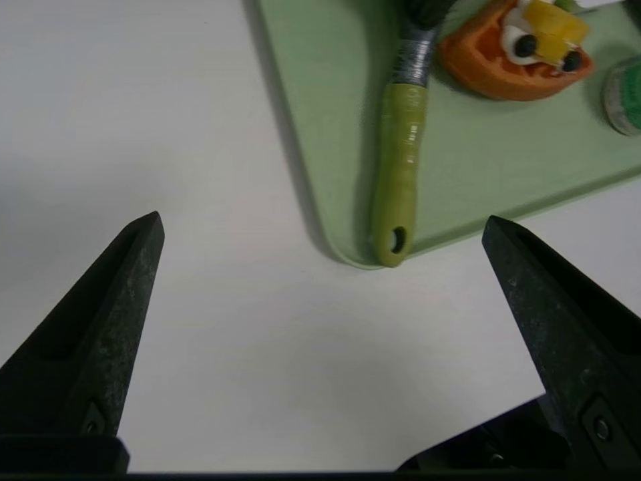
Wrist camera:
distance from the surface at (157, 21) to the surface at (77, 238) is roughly fourteen centimetres
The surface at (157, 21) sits twenty-five centimetres from the camera.
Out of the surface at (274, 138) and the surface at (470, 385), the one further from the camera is the surface at (470, 385).
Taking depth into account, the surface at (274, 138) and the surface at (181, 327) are thirteen centimetres apart.
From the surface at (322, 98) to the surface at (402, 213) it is nine centimetres.
